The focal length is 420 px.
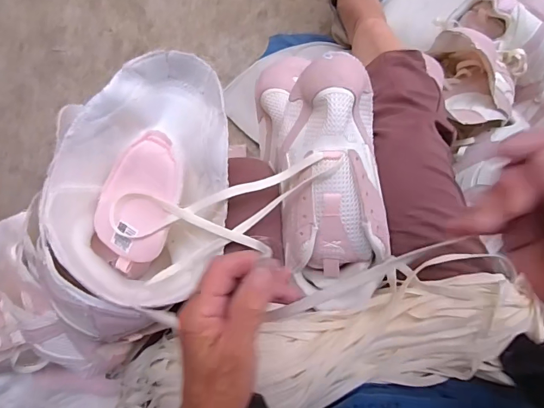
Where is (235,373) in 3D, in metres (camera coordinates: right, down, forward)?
(-0.023, 0.106, 0.262)

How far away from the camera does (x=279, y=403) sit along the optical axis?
38.1 centimetres

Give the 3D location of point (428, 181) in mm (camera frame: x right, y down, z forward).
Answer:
(154, -22, 410)

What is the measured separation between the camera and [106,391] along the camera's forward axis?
58.4cm

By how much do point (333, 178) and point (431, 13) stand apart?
520 mm

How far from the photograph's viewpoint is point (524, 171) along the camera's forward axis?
0.23 m

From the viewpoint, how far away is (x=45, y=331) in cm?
44.7

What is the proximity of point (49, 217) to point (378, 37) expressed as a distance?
0.51 metres

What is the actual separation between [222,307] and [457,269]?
0.856ft

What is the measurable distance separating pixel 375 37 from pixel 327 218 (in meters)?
0.36

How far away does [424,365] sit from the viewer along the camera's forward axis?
40.4 cm

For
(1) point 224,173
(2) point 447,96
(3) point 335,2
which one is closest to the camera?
(1) point 224,173

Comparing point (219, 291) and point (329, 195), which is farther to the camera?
point (329, 195)

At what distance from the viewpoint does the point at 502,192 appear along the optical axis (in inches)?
9.07

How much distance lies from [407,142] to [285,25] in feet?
1.54

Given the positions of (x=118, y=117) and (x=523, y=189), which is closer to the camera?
(x=523, y=189)

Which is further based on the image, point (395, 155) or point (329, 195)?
point (395, 155)

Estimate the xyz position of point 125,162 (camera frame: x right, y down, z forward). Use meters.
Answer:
(-0.140, -0.040, 0.403)

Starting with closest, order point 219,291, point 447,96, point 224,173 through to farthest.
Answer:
1. point 219,291
2. point 224,173
3. point 447,96

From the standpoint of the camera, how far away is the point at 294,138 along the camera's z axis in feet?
1.39

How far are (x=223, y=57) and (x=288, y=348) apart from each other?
1.949 ft

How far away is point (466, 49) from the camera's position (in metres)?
0.61

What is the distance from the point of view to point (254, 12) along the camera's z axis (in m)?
0.81
